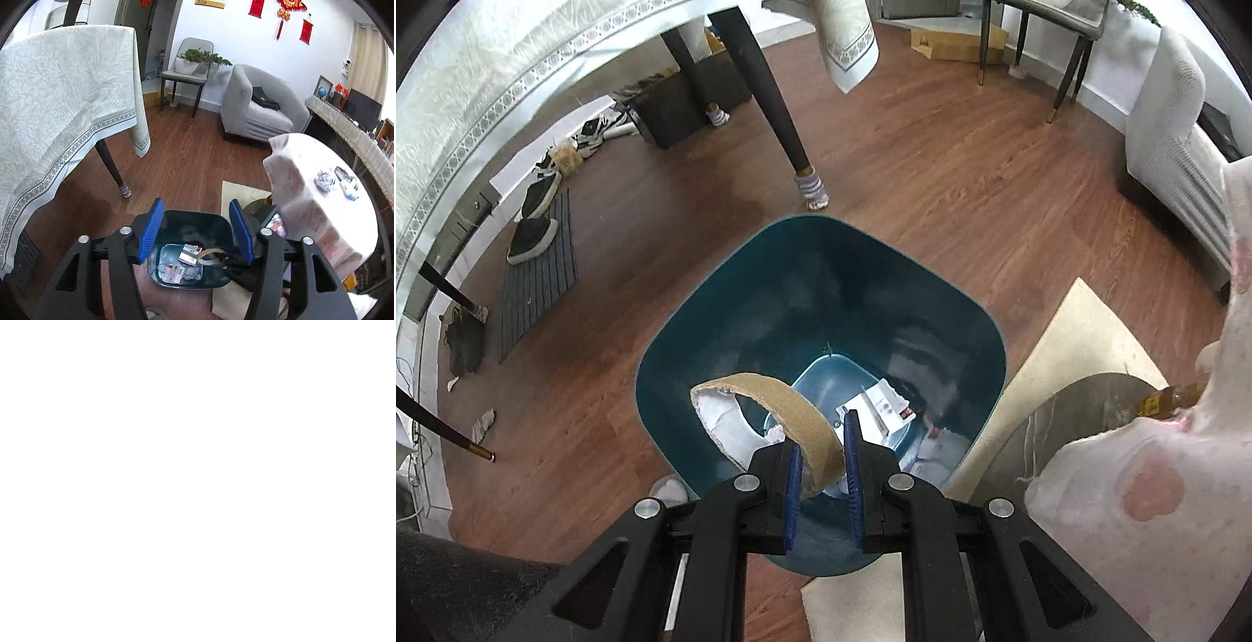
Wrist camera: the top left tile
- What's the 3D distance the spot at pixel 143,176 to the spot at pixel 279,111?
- Approximately 131.0 centimeters
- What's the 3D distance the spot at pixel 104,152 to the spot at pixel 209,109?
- Approximately 148.1 centimeters
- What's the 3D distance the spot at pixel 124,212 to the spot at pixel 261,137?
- Approximately 114.1 centimeters
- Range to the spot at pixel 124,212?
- Approximately 64.6 centimeters
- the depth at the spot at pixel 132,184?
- Approximately 77.7 centimeters
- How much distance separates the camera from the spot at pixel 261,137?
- Approximately 118.2 centimeters
